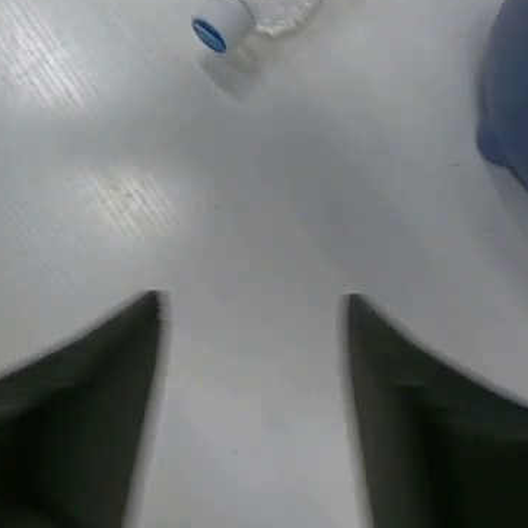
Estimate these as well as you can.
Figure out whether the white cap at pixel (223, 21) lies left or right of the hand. left
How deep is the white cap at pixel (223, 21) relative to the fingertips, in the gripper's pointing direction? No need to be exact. 9 inches
